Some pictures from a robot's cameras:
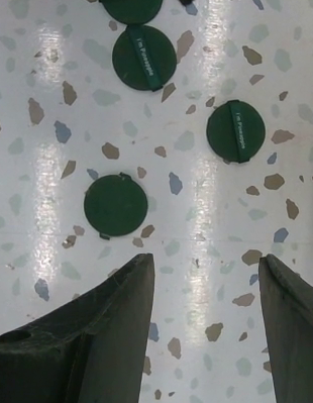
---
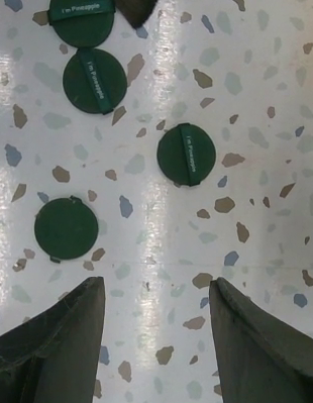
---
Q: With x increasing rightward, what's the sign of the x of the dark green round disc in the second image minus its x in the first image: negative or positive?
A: Negative.
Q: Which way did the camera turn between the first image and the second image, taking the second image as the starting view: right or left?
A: Left.
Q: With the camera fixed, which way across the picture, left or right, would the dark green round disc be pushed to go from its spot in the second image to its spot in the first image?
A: Right.
